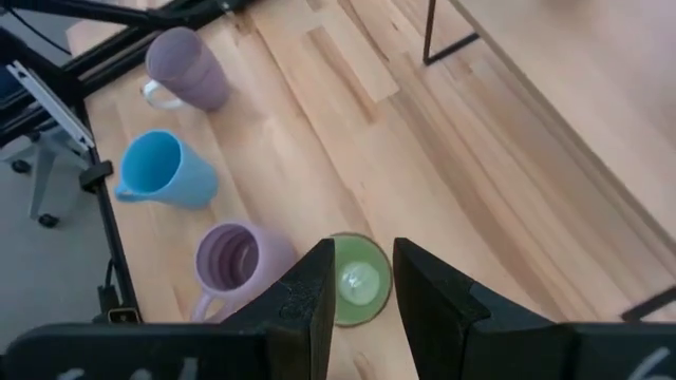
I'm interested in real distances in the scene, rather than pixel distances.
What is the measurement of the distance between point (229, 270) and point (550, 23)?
0.426 m

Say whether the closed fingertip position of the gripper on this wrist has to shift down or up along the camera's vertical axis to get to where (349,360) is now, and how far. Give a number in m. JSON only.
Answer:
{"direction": "down", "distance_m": 0.179}

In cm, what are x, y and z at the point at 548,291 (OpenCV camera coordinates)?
(23.8, 11.1, 37.9)

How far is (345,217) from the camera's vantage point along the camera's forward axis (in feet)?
1.480

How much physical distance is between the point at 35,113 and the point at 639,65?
0.852 metres

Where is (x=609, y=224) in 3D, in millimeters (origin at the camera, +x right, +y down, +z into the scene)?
(313, 36, 386)

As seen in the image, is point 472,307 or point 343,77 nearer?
point 472,307

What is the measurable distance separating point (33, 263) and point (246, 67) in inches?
65.33

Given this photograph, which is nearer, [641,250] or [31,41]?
[641,250]

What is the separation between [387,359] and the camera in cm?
39.2

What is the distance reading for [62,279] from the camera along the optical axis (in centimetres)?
148.5

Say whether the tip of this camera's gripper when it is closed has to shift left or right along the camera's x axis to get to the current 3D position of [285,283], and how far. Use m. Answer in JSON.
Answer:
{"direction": "left", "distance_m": 0.021}

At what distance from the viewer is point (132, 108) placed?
0.585 meters

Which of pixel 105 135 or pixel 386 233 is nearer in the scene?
pixel 386 233

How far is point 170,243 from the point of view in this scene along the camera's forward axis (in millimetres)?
494

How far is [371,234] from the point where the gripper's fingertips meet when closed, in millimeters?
333

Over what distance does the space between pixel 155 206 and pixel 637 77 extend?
586 millimetres

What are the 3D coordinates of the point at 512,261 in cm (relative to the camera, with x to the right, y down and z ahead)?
(20.6, 8.0, 39.6)

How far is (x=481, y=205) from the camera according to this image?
421 mm

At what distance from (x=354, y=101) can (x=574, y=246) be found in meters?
0.331

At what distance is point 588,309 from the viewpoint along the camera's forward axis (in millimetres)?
366

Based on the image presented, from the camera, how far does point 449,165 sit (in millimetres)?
443

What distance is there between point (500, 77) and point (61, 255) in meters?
1.851

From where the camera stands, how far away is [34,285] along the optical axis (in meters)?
1.506

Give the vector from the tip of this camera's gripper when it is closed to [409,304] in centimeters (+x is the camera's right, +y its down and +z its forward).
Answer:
(0.9, 1.1, -1.9)

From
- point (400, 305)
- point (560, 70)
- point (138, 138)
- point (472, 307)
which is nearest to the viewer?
point (472, 307)

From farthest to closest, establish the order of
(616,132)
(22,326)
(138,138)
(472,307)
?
(22,326) > (138,138) > (616,132) > (472,307)
